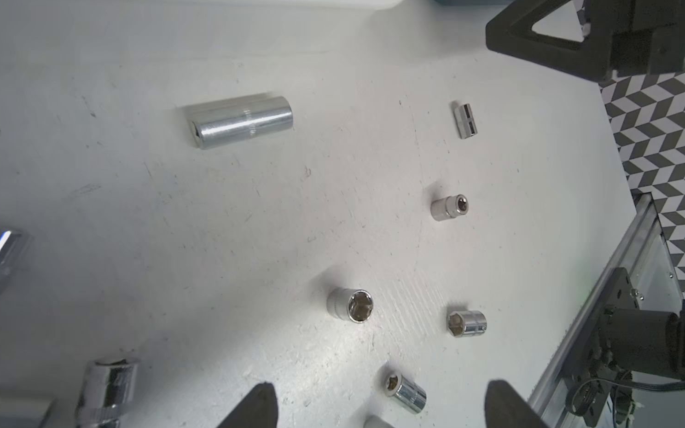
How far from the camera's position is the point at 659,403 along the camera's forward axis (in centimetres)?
39.0

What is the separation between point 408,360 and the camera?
20.6 centimetres

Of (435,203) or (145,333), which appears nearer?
(145,333)

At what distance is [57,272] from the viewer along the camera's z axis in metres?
0.126

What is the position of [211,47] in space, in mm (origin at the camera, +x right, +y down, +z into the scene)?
(-61, -73, 146)

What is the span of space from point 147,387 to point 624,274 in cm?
49.7

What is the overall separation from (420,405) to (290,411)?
0.265 feet

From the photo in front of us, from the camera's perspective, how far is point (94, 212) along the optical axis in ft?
0.439

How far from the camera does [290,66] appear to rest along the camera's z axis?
0.611 feet

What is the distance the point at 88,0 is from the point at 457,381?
0.889 feet

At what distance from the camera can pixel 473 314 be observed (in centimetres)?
22.7

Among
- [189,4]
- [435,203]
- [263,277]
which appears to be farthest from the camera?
[435,203]

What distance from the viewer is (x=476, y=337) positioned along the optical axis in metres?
0.241

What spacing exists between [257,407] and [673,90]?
63.2 centimetres

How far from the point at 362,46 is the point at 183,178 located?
0.147m

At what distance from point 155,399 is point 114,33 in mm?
137

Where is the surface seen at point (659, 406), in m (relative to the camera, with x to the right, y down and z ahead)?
(0.420, 0.238, 0.389)

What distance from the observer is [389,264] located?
0.679ft

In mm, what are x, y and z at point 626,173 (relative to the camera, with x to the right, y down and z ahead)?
(467, -64, 482)

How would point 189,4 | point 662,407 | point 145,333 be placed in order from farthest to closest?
point 662,407 > point 145,333 > point 189,4

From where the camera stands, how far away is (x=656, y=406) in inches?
15.13

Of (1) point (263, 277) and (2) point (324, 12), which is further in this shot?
(1) point (263, 277)

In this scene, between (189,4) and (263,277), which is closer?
(189,4)
